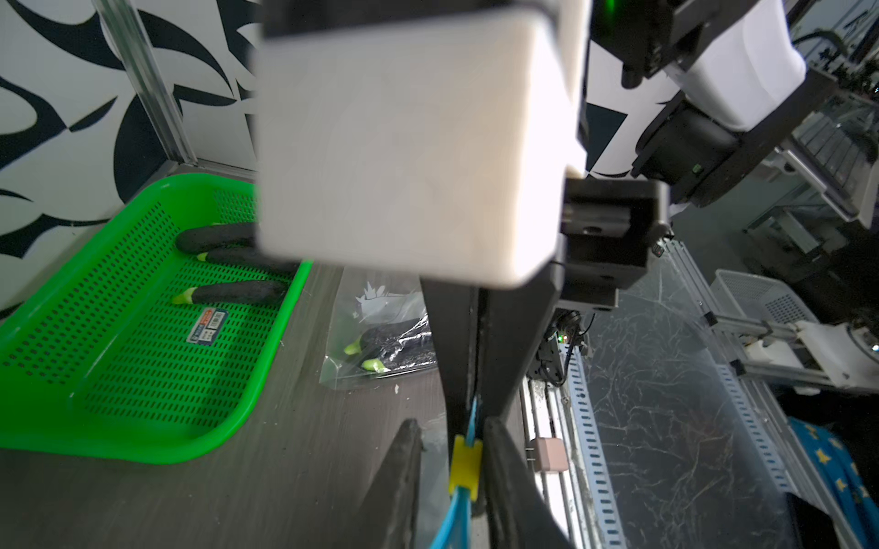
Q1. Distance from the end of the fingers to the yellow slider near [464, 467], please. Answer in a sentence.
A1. The distance from the fingertips to the yellow slider near [464, 467] is 0.4in.

